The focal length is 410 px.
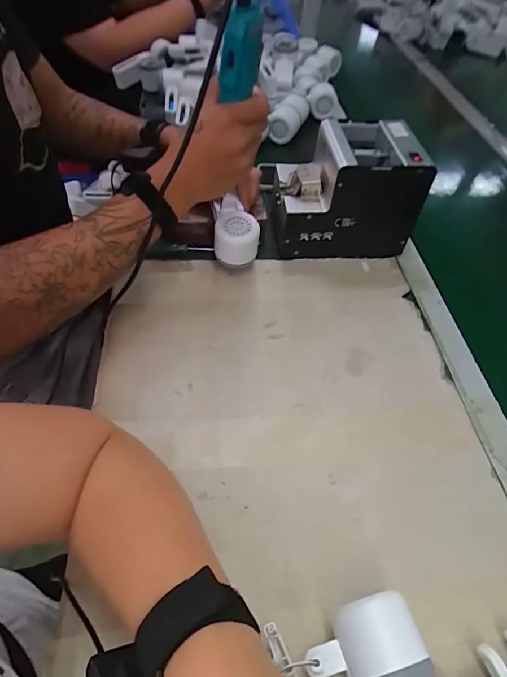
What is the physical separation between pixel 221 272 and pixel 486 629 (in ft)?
1.516

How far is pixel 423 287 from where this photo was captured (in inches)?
22.55

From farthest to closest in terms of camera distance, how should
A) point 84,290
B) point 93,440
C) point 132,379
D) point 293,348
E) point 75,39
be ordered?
point 75,39 → point 293,348 → point 132,379 → point 84,290 → point 93,440

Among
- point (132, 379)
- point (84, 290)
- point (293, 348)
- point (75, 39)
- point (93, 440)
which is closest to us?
point (93, 440)

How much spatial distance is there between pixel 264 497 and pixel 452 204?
1.319 m

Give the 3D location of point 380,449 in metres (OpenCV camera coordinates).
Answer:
(0.132, 0.115, 0.426)

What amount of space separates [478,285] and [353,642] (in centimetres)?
130.0

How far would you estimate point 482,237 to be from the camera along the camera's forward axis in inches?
52.54

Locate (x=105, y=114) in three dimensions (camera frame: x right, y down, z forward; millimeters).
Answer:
(-222, -337, 617)

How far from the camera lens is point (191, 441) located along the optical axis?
413 millimetres

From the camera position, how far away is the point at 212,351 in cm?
48.3

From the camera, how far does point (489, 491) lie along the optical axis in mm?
400

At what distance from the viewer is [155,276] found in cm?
54.0

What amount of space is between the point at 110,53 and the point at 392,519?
35.47 inches

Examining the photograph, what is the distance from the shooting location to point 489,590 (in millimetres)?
346

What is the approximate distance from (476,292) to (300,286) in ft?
3.368

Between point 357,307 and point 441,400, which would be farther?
point 357,307

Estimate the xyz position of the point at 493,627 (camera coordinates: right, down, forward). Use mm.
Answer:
(193, 232, 329)

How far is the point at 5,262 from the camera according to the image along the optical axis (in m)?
0.363

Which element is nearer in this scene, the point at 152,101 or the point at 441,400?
the point at 441,400

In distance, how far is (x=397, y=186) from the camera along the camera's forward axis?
502 mm

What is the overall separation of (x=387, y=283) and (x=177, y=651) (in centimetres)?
48.9

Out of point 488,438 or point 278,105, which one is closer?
point 488,438
